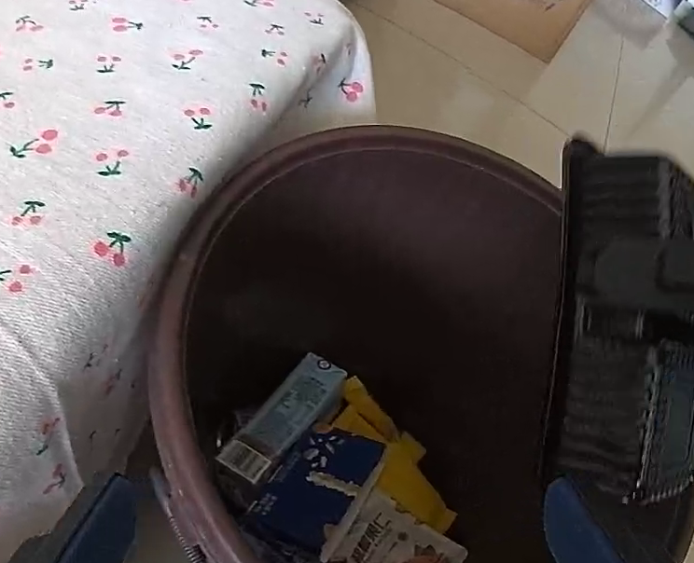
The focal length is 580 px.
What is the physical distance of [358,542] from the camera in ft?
1.143

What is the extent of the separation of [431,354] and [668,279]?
0.292 m

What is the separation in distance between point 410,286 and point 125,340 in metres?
0.225

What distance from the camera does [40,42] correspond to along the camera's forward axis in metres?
0.209

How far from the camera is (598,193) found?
0.483ft

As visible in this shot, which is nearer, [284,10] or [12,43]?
[12,43]

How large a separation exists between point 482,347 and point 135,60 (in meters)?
0.280

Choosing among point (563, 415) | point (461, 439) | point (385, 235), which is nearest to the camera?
point (563, 415)

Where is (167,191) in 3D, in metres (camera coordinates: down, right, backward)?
(-0.030, -0.059, -0.180)

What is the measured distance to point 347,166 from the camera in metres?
0.279

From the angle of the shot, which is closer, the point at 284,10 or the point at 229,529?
the point at 229,529

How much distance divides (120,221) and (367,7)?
0.932m

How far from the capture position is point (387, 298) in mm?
379

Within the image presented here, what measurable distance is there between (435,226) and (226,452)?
7.64 inches

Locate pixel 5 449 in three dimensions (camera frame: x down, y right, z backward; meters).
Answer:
(0.042, -0.090, -0.126)

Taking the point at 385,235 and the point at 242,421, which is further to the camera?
the point at 242,421

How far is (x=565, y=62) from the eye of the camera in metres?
1.199

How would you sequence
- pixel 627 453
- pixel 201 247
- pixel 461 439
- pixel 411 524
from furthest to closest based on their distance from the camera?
pixel 461 439 → pixel 411 524 → pixel 201 247 → pixel 627 453

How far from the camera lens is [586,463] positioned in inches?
5.48

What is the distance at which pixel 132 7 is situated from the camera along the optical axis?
9.54 inches

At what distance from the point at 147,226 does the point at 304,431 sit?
24.5 centimetres

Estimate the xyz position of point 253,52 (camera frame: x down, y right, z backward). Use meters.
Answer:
(-0.103, -0.042, -0.241)

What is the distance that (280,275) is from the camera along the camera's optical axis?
1.042ft
